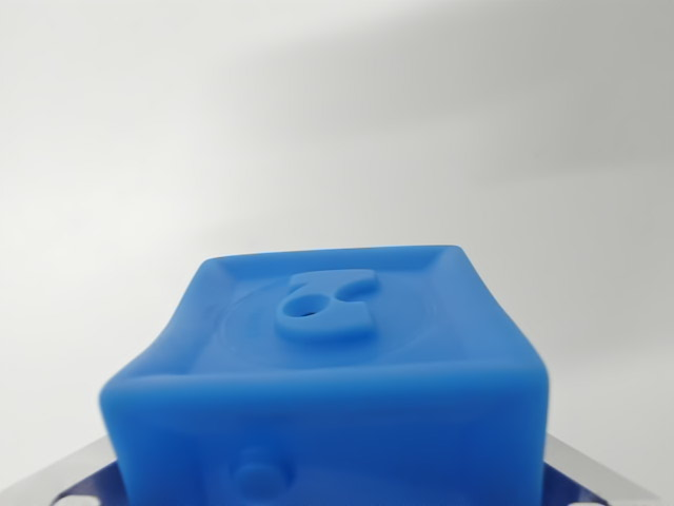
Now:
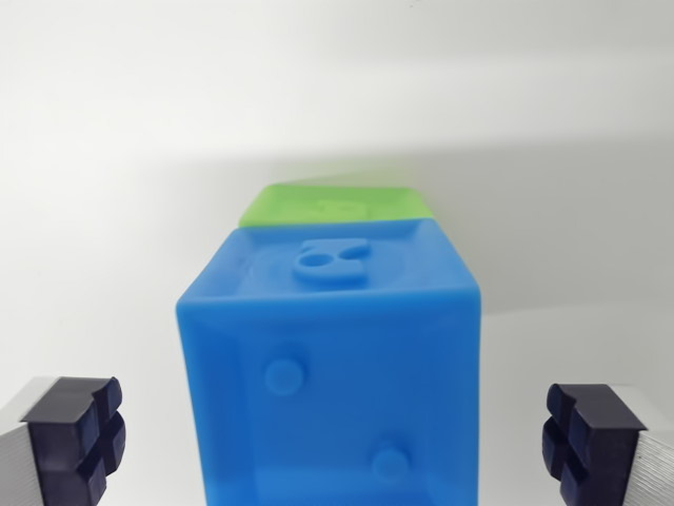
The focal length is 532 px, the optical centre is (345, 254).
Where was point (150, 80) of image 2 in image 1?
[97, 322]
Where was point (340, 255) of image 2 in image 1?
moved
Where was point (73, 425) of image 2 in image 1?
out of view
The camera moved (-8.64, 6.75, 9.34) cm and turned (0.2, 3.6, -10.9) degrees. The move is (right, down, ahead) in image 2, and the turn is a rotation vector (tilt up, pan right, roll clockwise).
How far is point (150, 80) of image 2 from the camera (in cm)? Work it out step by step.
Same point in image 1: (97, 322)
Lens distortion: small
Without the rotation = (97, 322) rotated by (-0.2, -3.6, 10.9) degrees = (46, 273)
Disparity in y = 273 - 80 = 193 px
Pixels from centre = 273 - 254 = 19 px
Depth = (focal length * move down - pixels from centre * move ahead) / disparity = (532 * 6.75 - 19 * 9.34) / 193 = (3591 - 177.46) / 193 = 3413.54 / 193 = 17.7 cm
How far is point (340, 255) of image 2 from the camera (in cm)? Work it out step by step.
Same point in image 1: it moved, so can't triangulate
Depth ≈ 11.5 cm
